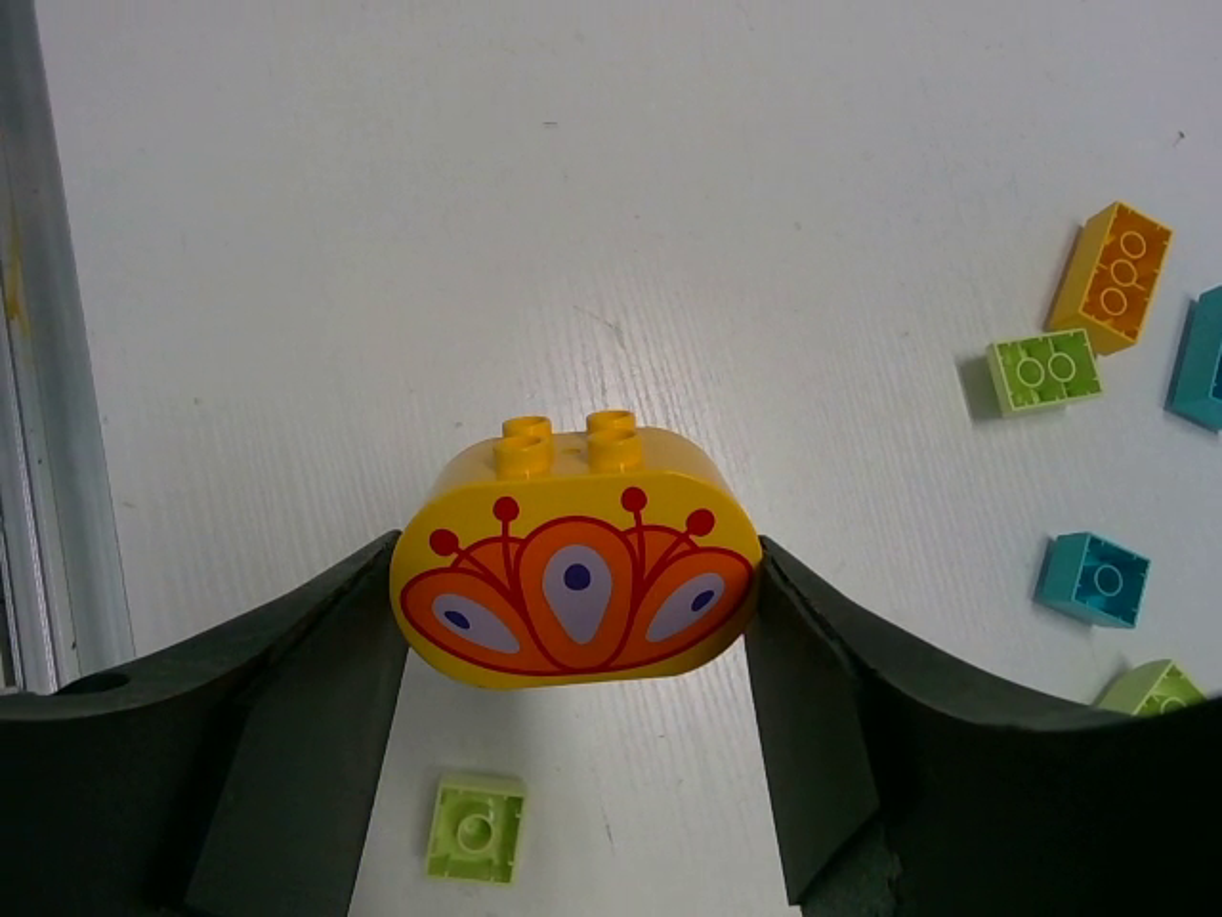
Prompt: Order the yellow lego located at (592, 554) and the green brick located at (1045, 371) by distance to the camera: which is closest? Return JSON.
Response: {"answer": "yellow lego"}

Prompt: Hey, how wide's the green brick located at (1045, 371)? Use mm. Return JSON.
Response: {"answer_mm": 32}

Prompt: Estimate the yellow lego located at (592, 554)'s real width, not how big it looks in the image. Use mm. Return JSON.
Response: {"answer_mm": 60}

